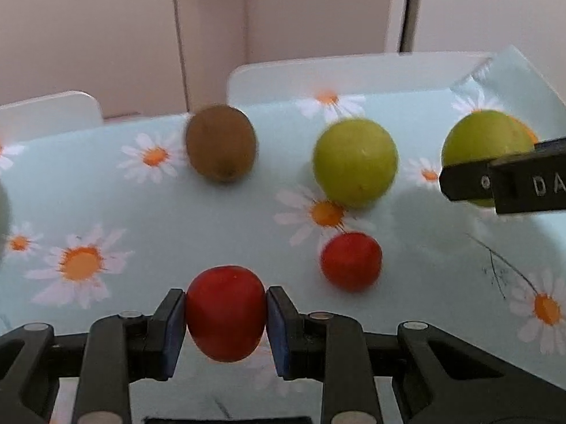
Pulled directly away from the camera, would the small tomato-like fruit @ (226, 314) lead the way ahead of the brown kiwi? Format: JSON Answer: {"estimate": "no"}
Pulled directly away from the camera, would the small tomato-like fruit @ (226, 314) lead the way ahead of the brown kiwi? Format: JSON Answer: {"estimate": "no"}
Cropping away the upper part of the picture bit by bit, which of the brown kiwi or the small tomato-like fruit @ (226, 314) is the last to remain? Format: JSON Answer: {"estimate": "the small tomato-like fruit"}
